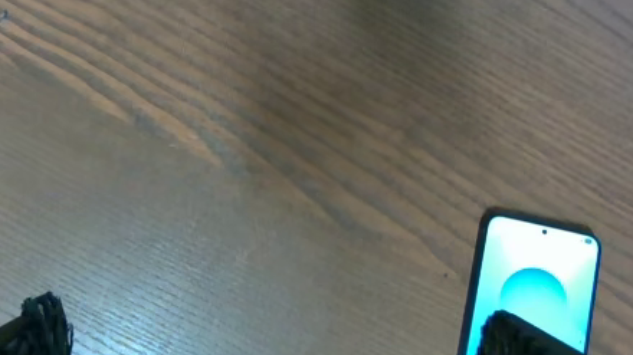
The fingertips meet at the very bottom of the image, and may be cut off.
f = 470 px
Prompt: Forward distance along the approach axis, fingertips to the phone? Roughly is fine.
Response: That'd be 164 mm.

Prompt: sideways offset the phone vs gripper
Roughly is fine.
Response: Around 162 mm right.

